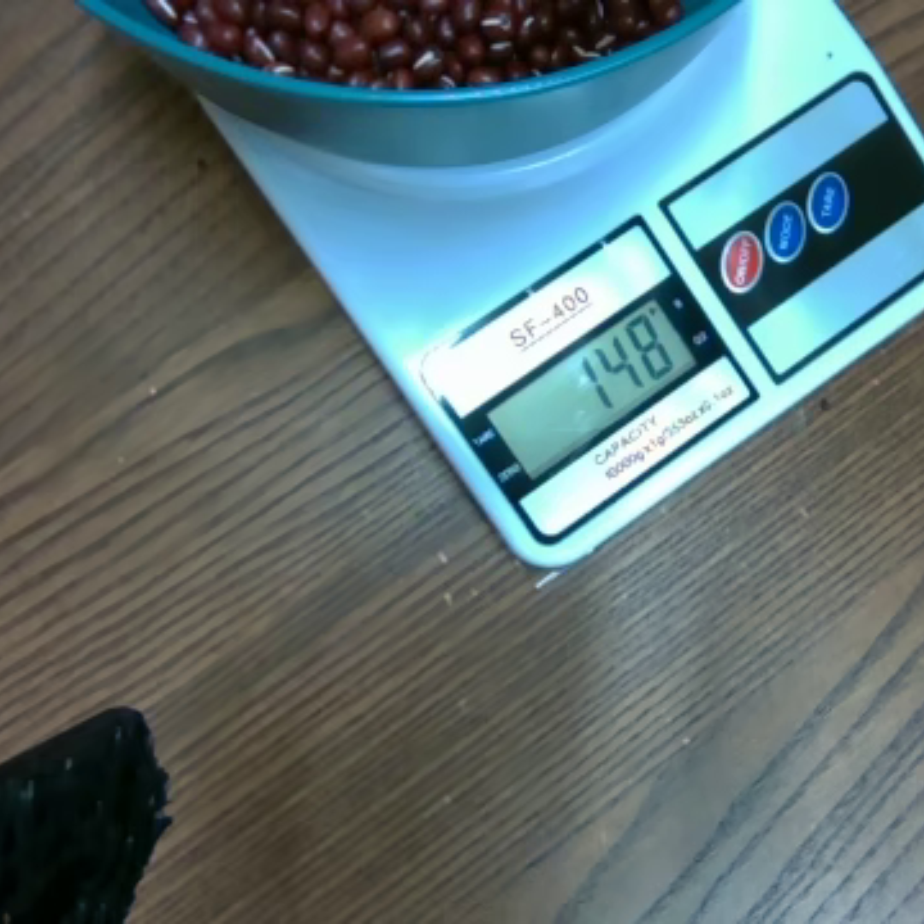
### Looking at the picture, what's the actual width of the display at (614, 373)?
2.1 cm

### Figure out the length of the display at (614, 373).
5.1 cm

